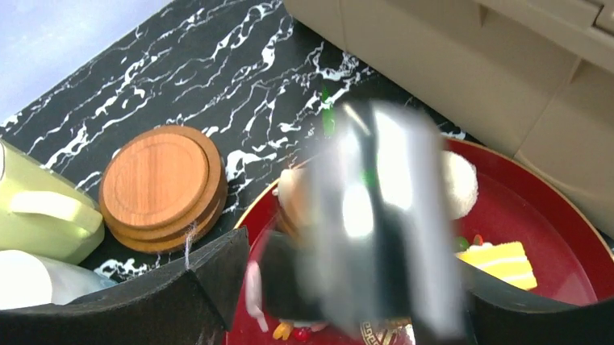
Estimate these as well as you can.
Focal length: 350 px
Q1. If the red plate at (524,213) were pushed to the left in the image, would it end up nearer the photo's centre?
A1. yes

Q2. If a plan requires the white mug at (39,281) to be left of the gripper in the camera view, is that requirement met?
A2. yes

